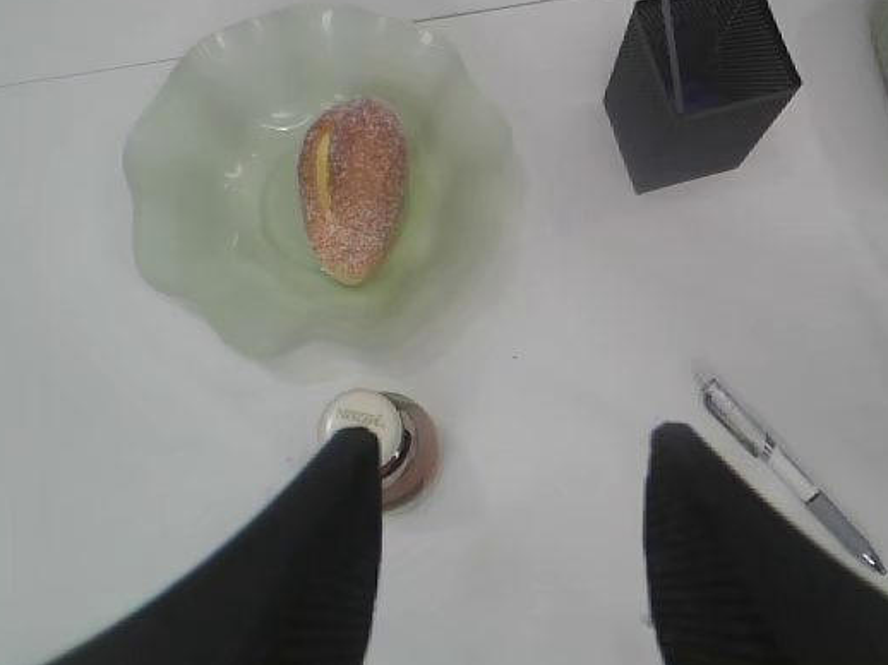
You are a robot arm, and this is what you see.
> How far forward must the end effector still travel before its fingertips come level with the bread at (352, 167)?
35.7 centimeters
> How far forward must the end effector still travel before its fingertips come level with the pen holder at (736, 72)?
42.2 centimeters
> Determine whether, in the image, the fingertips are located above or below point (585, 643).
Above
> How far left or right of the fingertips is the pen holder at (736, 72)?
Right 13.8 centimeters
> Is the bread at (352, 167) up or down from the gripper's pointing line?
Down
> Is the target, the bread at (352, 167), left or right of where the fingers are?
Left
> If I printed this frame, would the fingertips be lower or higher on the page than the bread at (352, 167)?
Lower
